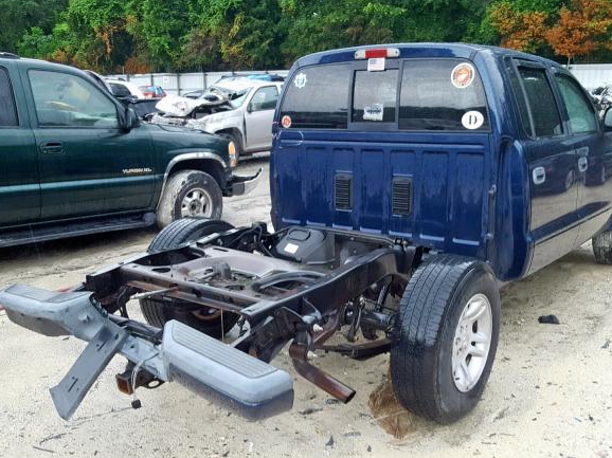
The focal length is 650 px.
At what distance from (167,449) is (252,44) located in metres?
32.8

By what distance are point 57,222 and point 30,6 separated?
146 feet

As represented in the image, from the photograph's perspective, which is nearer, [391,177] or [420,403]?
[420,403]

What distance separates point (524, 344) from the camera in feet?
14.6

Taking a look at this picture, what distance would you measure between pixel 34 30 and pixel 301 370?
47333 millimetres

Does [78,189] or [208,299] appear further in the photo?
[78,189]

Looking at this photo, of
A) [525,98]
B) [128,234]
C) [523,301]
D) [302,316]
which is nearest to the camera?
[302,316]

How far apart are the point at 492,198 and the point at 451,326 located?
957mm

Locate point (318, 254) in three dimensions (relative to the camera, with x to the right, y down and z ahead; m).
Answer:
(0.08, 0.16, 4.23)

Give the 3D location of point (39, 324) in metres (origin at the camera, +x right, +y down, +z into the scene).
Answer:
(-1.28, 0.46, 3.15)

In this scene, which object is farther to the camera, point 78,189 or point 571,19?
point 571,19

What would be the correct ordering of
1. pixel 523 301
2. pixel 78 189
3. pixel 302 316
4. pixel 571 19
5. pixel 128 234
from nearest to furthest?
1. pixel 302 316
2. pixel 523 301
3. pixel 78 189
4. pixel 128 234
5. pixel 571 19

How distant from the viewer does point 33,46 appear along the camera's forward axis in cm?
4380

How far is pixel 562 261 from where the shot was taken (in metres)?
6.37

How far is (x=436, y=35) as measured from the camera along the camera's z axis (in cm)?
3054

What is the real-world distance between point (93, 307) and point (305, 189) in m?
1.86

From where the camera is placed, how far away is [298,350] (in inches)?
121

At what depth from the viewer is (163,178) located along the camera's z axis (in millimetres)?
7324

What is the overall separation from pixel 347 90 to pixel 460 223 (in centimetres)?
119

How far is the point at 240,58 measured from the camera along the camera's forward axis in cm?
3435

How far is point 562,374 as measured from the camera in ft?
13.1

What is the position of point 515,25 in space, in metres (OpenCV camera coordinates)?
(8.35, -8.12, 25.96)

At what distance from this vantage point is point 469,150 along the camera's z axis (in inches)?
151
